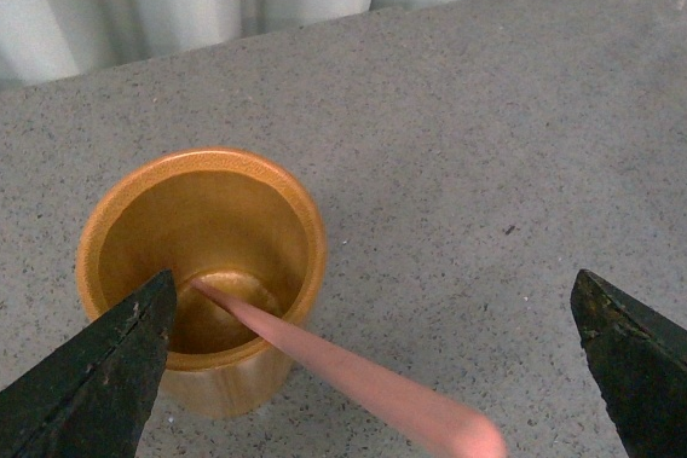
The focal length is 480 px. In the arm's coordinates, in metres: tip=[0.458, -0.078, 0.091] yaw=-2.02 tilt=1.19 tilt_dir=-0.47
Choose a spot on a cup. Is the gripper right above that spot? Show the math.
Cup: pixel (217, 215)
Spot straight below the gripper: (315, 438)
Gap right in the image ≈ -0.050 m
Gap up in the image ≈ 0.071 m
Image right, in the arm's axes = (cos(yaw), sin(yaw)) = (cos(-2.02), sin(-2.02)) = (-0.434, -0.901)
Image up, in the arm's axes = (-sin(yaw), cos(yaw)) = (0.901, -0.434)
Move = gap right * image right + gap up * image up = -0.050 * (-0.434, -0.901) + 0.071 * (0.901, -0.434) = (0.086, 0.014) m
Target = tip + move = (0.458, -0.078) + (0.086, 0.014) = (0.544, -0.064) m
Length of the move = sqrt(0.086^2 + 0.014^2) = 0.087 m
Lined up (within 0.02 m)? 0.087 >= 0.02, so no
